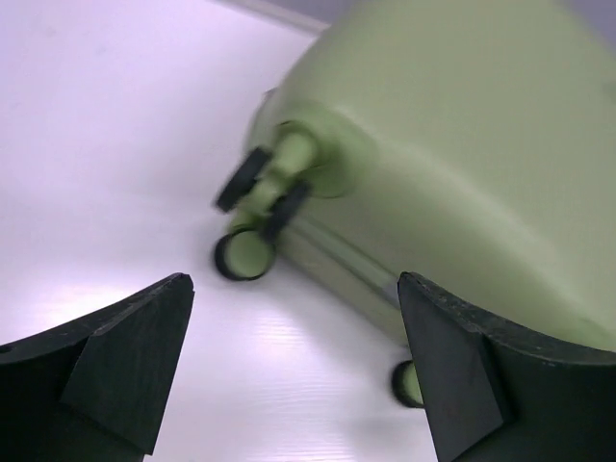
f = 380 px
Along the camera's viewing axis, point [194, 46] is 48 centimetres out.
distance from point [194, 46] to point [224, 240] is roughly 27 centimetres
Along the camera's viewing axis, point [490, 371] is 8 centimetres out.
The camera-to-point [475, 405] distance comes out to 8 centimetres.
